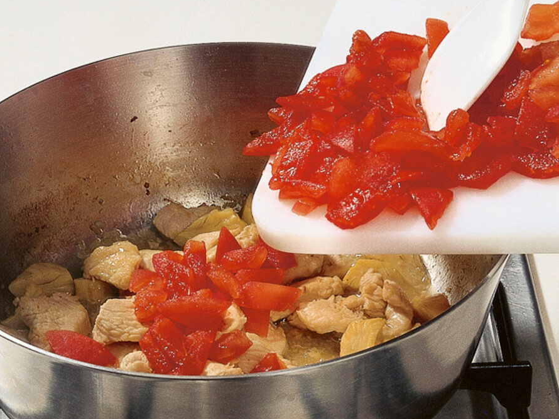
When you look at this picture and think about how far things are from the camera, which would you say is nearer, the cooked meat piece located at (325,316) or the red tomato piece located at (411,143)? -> The red tomato piece
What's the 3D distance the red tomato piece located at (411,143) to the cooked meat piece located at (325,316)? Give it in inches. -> 4.6 inches
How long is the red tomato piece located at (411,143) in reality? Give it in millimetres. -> 27 millimetres
